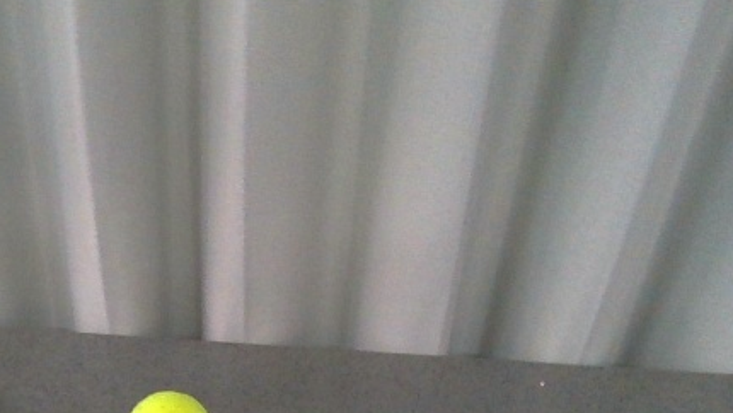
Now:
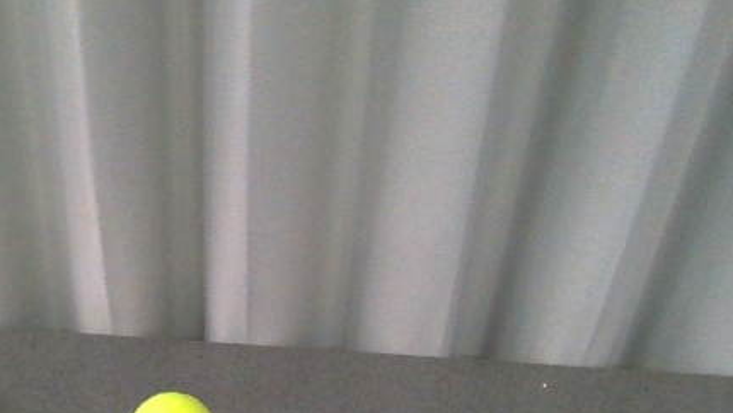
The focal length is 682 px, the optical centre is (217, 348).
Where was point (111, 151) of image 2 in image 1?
[108, 150]
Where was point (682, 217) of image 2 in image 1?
[680, 215]
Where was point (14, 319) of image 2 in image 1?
[11, 319]
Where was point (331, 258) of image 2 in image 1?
[328, 257]
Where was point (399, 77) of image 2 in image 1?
[396, 75]
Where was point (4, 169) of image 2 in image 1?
[0, 169]
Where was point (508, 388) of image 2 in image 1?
[506, 386]
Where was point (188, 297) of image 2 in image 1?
[185, 297]
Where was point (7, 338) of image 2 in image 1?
[4, 338]
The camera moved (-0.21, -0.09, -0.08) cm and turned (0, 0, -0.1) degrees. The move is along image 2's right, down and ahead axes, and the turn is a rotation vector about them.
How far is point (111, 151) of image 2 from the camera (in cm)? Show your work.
Same point in image 1: (108, 150)
Lens distortion: small
With the camera's turn undone = (108, 150) rotated by (0, 0, 0.1) degrees = (108, 150)
Shift in x = 108 − 111 = -3 px, too small to triangulate
Estimated depth ≈ 61.9 cm
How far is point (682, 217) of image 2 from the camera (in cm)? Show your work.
Same point in image 1: (680, 215)
Lens distortion: small
With the camera's turn undone = (680, 215) rotated by (0, 0, 0.1) degrees = (680, 216)
Shift in x = 680 − 682 = -2 px, too small to triangulate
Estimated depth ≈ 63.6 cm
